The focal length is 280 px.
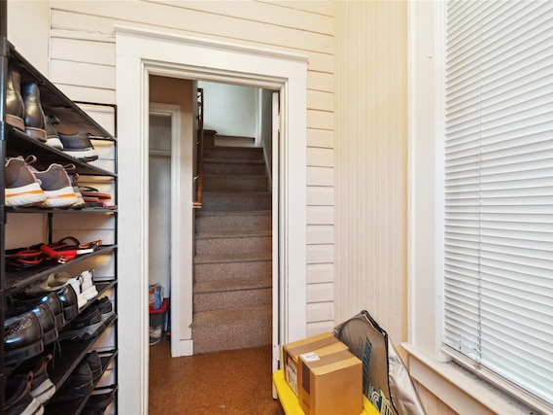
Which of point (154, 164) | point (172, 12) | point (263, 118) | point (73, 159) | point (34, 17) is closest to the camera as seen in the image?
point (73, 159)

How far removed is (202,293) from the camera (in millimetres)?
2640

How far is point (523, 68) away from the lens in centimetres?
70

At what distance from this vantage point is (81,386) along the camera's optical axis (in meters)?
1.15

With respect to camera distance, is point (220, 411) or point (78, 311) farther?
point (220, 411)

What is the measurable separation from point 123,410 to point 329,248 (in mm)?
1426

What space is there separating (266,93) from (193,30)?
2.95m

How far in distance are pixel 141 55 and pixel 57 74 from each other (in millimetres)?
412

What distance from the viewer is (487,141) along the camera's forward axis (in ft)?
2.63

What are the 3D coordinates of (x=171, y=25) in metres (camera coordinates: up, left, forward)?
(1.02, 0.59, 1.58)

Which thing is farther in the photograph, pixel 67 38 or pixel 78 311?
pixel 67 38

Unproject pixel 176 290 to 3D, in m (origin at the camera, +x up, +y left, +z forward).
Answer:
(-0.73, 0.88, 2.49)

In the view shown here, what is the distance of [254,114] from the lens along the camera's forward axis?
497cm

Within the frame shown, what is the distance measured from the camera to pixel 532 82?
685mm

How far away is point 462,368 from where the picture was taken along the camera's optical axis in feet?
2.89

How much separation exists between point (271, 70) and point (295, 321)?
1.56 meters

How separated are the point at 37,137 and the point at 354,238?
4.53 ft

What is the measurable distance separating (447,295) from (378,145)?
2.36ft

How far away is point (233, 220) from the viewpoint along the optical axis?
10.8 ft

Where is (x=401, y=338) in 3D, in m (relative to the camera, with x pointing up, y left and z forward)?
(-0.55, -0.53, 1.14)

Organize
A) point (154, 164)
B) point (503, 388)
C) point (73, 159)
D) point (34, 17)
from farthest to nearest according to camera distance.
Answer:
point (154, 164) > point (34, 17) > point (73, 159) > point (503, 388)

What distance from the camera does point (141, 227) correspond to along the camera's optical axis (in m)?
1.52

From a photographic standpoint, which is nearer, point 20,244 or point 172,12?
point 20,244
